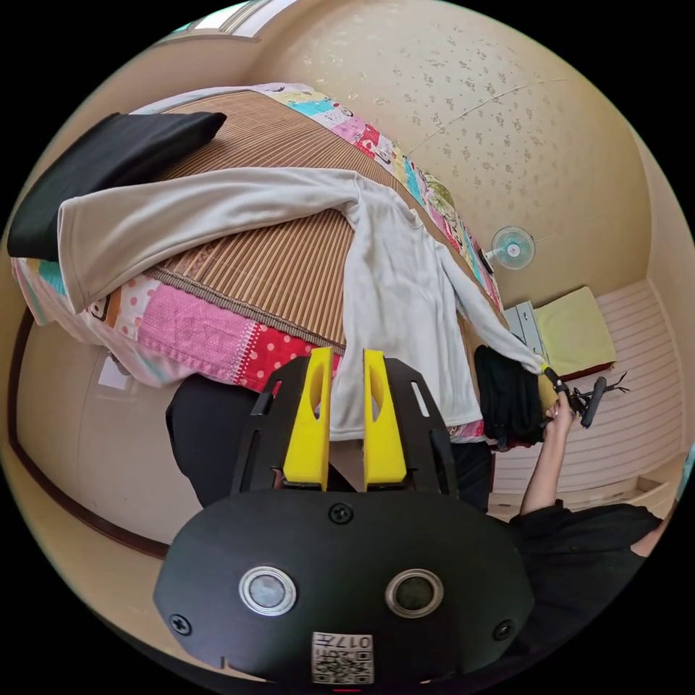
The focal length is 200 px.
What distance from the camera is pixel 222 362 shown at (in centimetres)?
29.9

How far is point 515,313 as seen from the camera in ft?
9.342

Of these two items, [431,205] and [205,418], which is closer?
[205,418]

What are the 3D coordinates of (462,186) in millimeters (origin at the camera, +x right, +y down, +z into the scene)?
(1242, -1870, 1605)

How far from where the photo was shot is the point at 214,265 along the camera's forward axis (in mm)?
300

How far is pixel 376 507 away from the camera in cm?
4.9

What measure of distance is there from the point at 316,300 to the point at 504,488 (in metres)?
4.779

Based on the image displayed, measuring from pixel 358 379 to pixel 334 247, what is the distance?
13.33 inches

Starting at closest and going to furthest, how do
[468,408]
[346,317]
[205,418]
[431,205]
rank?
[205,418] < [346,317] < [468,408] < [431,205]

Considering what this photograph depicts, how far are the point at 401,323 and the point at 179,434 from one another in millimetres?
560

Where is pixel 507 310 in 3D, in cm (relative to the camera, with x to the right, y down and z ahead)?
(276.6, -79.0, 294.9)

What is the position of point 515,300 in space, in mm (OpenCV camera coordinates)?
(2893, -952, 2842)

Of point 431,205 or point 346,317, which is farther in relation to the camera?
point 431,205

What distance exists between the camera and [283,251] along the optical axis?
38.9cm

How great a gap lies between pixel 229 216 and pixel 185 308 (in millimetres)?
212

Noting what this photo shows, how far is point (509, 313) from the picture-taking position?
2927 mm

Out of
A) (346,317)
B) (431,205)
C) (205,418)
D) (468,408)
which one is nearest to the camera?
(205,418)

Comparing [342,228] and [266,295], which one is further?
[342,228]

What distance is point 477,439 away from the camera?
0.862 metres

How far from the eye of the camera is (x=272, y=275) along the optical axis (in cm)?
36.2

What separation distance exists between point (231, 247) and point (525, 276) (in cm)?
373.8

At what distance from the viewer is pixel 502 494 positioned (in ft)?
9.279

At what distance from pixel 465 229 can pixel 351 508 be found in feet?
9.011
